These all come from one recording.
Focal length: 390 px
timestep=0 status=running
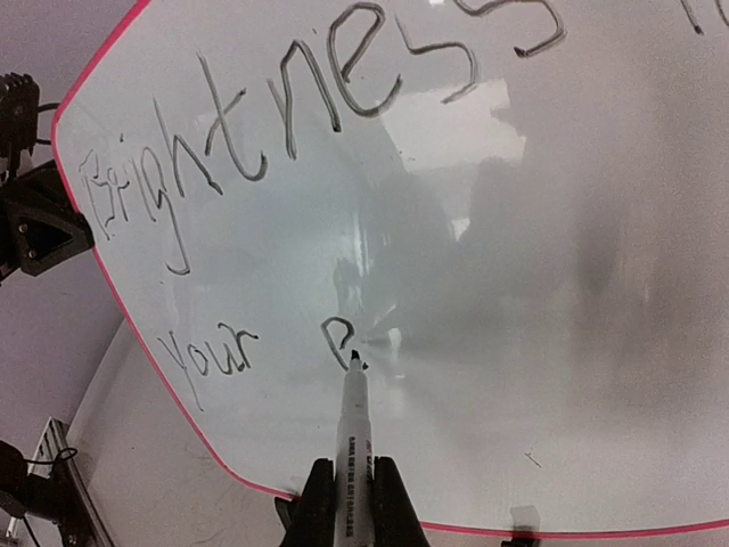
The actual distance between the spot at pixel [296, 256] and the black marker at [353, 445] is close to 0.077 m.
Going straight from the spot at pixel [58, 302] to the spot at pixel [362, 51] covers 0.688 m.
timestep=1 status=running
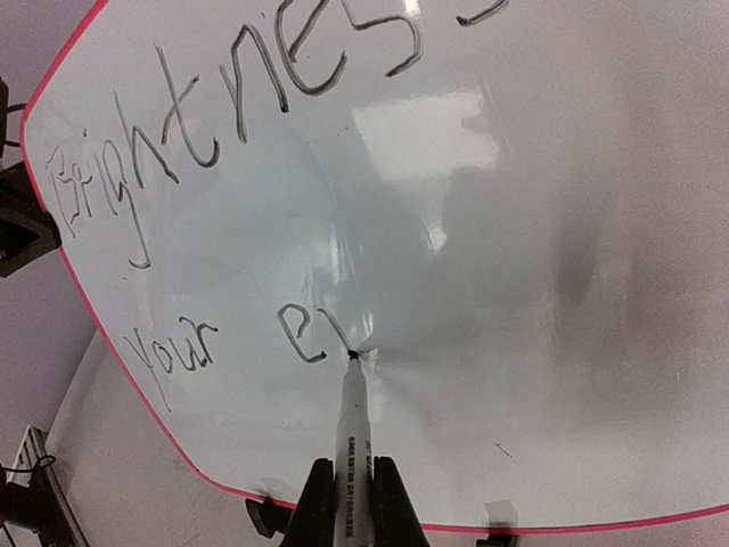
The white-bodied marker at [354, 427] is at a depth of 0.103 m.
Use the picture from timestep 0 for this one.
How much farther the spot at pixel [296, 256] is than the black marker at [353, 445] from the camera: 0.054 m.
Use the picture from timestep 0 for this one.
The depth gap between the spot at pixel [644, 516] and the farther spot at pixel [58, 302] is 0.414 m.
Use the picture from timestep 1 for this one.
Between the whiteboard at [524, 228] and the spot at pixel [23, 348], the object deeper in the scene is the spot at pixel [23, 348].
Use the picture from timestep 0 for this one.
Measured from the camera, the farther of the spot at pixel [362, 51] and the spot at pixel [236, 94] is the spot at pixel [236, 94].
